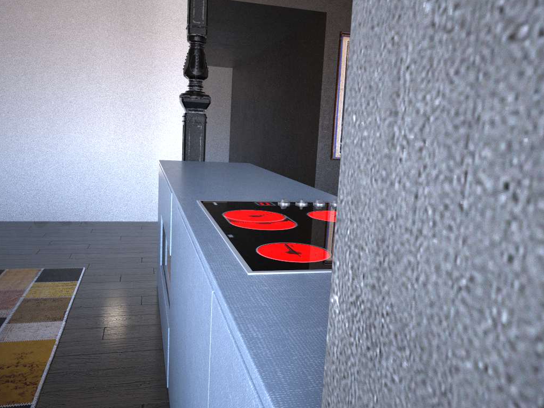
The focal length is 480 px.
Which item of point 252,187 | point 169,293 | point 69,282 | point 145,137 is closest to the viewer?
point 252,187

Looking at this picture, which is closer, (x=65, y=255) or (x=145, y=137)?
(x=65, y=255)

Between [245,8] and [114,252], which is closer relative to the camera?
[114,252]

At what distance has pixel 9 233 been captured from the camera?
4377 millimetres

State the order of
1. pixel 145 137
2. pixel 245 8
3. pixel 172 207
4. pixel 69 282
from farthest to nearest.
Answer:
pixel 245 8 → pixel 145 137 → pixel 69 282 → pixel 172 207

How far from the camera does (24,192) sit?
487 cm

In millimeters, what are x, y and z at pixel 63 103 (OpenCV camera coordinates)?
(-2118, -1018, 4834)

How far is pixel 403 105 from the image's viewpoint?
0.62 feet

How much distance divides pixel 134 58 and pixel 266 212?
4.14 metres

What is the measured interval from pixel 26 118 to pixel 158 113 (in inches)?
50.8

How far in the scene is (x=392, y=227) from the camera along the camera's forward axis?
0.65ft

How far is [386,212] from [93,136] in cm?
518

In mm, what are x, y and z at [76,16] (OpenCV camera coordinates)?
(-1939, -1864, 4734)

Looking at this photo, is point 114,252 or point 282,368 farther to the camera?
point 114,252

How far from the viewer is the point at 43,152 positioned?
486cm

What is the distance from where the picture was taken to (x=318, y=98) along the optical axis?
5607 millimetres

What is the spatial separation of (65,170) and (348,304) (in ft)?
17.1

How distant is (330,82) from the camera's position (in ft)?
18.2

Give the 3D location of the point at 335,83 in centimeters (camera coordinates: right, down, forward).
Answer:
(74, -141, 555)

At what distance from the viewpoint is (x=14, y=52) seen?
4645 mm

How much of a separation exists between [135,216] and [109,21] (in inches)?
79.6

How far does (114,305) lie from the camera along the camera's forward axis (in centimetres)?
281

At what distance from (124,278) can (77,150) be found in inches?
86.4
